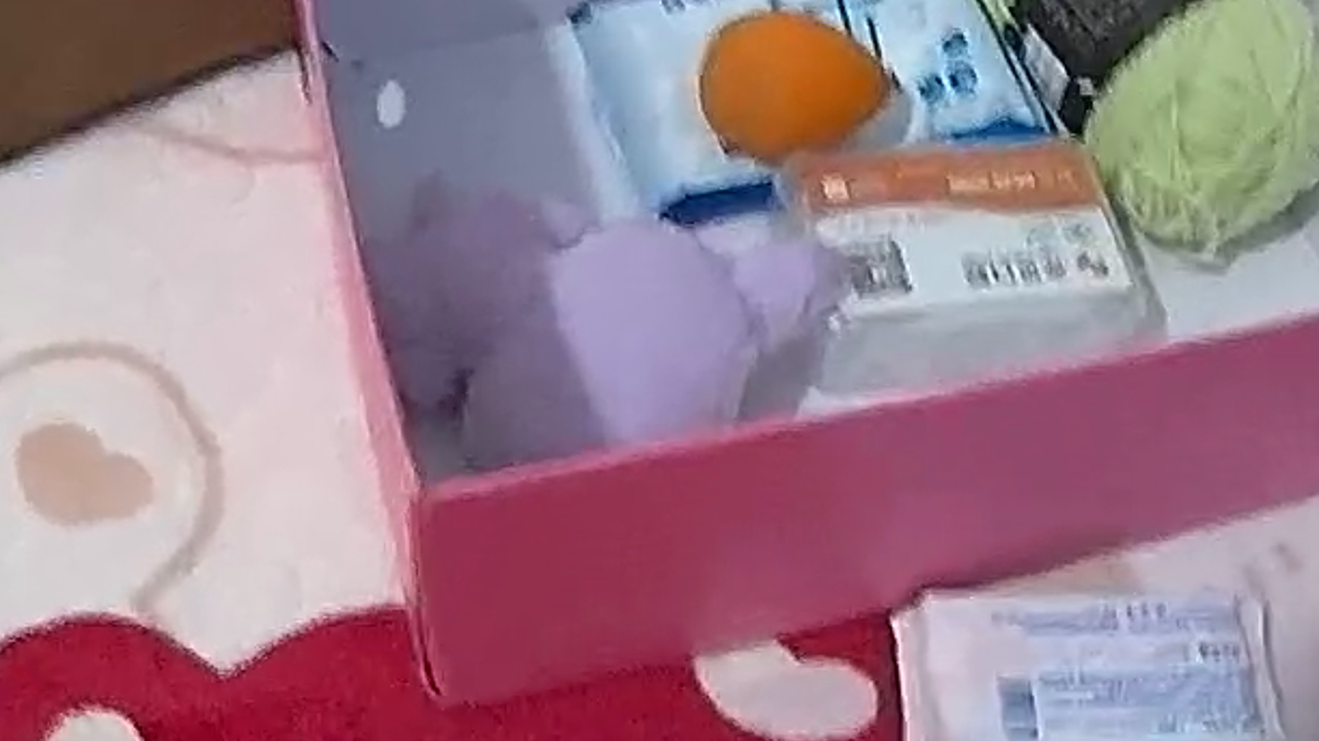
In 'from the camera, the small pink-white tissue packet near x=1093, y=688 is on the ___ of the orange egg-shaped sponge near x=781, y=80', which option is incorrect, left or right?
left
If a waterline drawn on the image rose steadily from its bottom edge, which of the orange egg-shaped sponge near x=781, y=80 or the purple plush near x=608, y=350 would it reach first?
the purple plush
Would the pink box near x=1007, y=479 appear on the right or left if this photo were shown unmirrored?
right
